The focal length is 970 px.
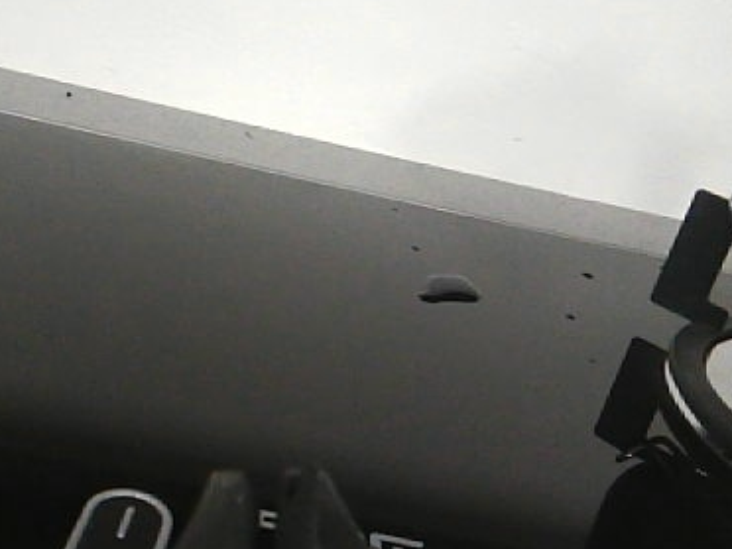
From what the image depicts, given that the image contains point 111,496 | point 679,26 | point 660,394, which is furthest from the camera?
point 679,26

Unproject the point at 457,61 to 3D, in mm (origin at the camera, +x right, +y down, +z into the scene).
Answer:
(51, -121, 559)

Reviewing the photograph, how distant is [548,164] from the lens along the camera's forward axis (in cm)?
58.8

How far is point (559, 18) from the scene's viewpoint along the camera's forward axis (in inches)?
21.70

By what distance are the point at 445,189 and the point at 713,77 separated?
0.165m

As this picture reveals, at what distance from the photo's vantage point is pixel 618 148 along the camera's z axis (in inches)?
23.06

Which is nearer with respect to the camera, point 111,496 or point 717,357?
point 111,496

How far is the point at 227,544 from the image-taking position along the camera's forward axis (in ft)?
0.302

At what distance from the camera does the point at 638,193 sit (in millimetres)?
599

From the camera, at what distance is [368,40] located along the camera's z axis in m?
0.551

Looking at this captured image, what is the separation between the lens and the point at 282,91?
1.841 feet

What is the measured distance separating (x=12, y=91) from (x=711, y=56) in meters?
0.387

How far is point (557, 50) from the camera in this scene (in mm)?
559

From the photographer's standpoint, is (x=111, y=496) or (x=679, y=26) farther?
(x=679, y=26)

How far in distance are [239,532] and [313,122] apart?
489 millimetres

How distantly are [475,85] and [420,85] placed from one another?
1.23 inches

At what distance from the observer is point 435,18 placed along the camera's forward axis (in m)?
0.548

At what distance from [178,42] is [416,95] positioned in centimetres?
14.0

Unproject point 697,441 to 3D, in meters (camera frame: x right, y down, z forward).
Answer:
(0.110, 0.056, 0.340)

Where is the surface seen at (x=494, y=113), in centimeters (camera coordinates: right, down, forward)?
(7.4, -9.4, 57.3)

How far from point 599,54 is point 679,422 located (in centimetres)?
27.4

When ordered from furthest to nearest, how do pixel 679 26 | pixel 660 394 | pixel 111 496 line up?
pixel 679 26, pixel 660 394, pixel 111 496
